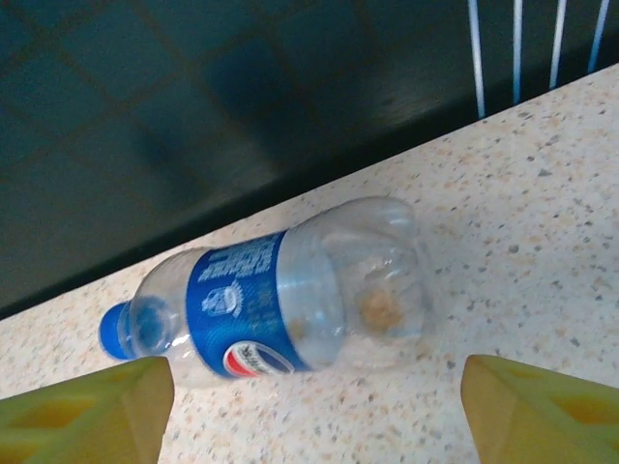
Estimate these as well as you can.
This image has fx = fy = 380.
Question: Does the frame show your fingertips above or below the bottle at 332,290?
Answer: below

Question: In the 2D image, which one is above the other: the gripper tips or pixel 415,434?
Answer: the gripper tips

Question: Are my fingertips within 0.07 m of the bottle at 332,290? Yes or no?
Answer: yes

